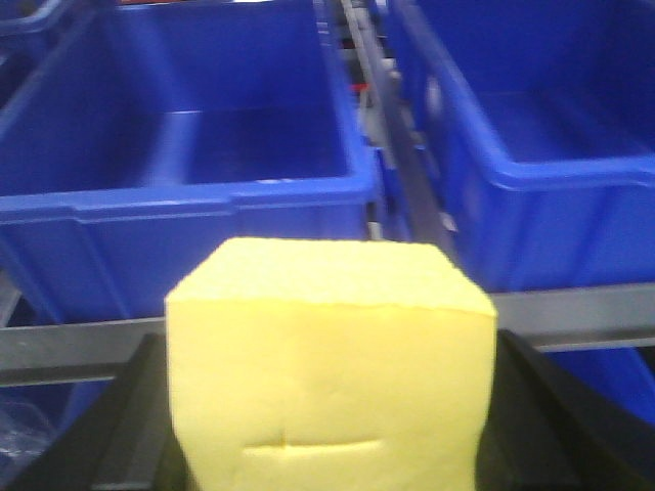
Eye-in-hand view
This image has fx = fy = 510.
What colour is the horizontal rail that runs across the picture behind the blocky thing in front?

The rail is grey.

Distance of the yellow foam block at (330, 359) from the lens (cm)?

Approx. 8.2 centimetres

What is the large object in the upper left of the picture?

a blue bin

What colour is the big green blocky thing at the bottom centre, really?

Yellow

